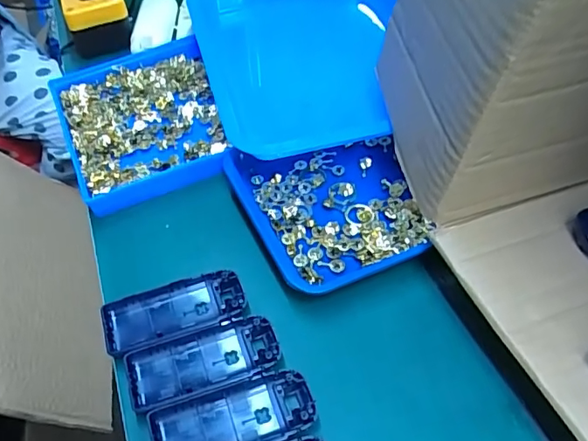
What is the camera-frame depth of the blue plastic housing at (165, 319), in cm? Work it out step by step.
Edges: (104, 333), (242, 286)
True size across the line of sight ~ 10.9 cm
Size in the image = sqrt((242 - 104)**2 + (333 - 286)**2) = 146 px
Focal length ~ 500 px
Distance = focal length * true size / size in the image = 500 * 10.9 / 146 = 37.3 cm
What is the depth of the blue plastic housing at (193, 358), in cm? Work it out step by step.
Edges: (129, 387), (276, 338)
True size across the line of sight ~ 10.8 cm
Size in the image = sqrt((276 - 129)**2 + (387 - 338)**2) = 155 px
Distance = focal length * true size / size in the image = 500 * 10.8 / 155 = 34.8 cm
